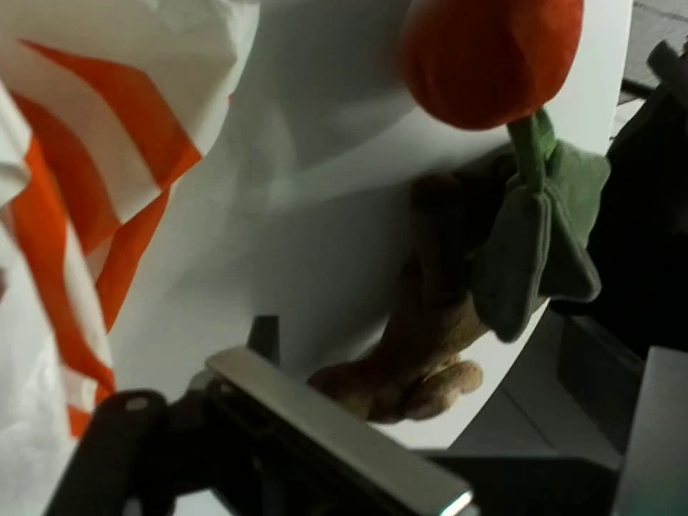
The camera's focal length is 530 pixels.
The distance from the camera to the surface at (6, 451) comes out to 16.9 cm.
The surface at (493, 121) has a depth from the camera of 22.2 cm.
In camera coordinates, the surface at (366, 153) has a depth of 29.6 cm.
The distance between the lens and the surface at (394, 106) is 28.6 cm.
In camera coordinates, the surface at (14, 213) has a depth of 17.9 cm.
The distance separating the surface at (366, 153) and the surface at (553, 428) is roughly 81.3 cm.
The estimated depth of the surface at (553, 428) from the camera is 93.5 cm.
